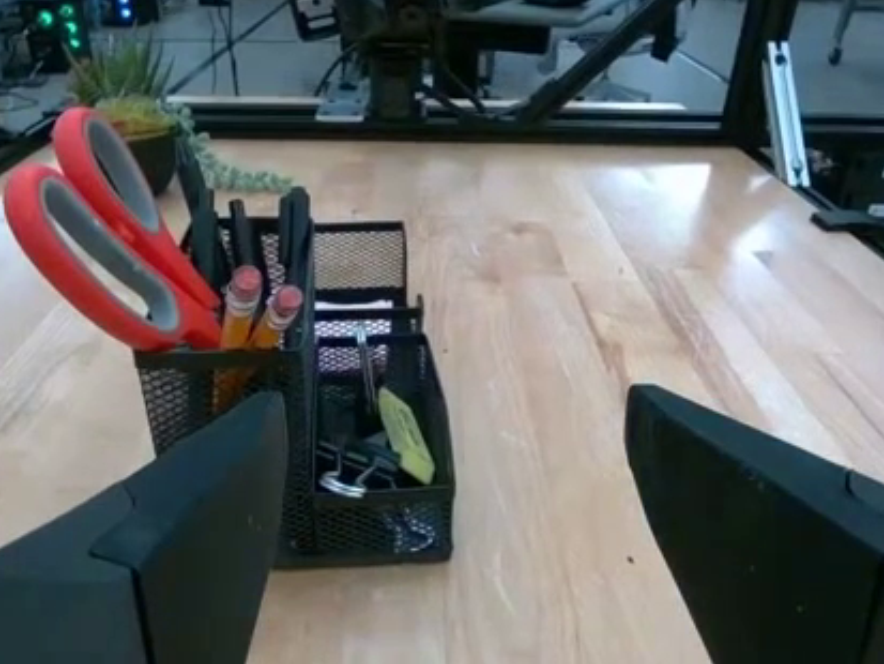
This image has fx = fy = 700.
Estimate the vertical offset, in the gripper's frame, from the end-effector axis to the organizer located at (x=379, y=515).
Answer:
10.7 centimeters down
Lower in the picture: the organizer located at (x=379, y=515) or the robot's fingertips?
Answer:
the organizer located at (x=379, y=515)
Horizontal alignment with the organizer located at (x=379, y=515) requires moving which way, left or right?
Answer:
left
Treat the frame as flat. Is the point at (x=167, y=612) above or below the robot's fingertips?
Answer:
below
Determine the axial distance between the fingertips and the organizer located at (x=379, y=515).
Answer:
11.2 centimeters
